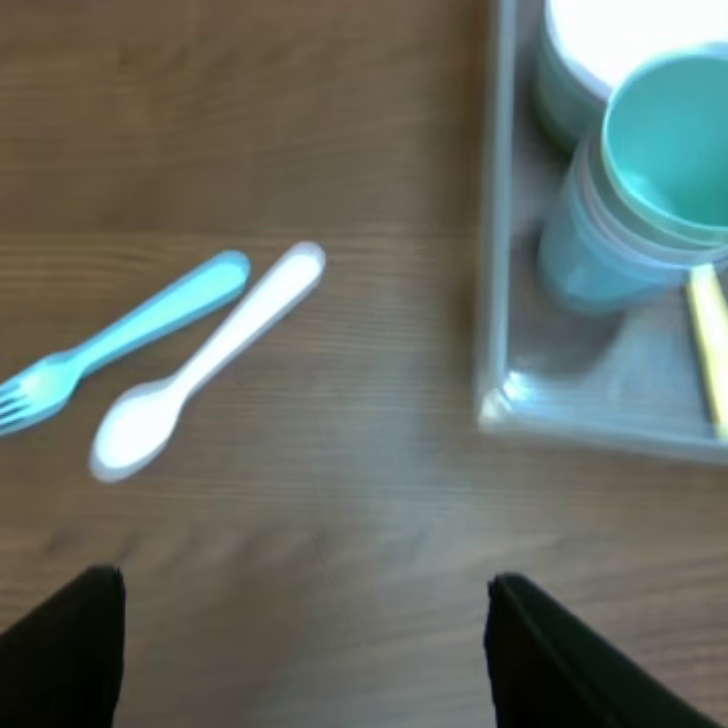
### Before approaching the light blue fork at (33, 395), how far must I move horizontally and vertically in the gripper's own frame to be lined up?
Go 5.7 inches to the left and 3.6 inches down.

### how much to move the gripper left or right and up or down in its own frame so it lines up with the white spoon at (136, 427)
The in-plane displacement from the gripper axis to the white spoon at (136, 427) amounts to 3.5 inches to the left and 4.1 inches down.

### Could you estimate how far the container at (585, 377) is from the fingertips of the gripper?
The gap is 11.1 inches.

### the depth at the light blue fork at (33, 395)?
About 13.5 inches.

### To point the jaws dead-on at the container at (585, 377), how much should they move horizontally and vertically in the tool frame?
The in-plane displacement from the gripper axis to the container at (585, 377) amounts to 5.6 inches to the right and 3.2 inches down.

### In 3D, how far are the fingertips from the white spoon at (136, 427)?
It measures 10.1 inches.

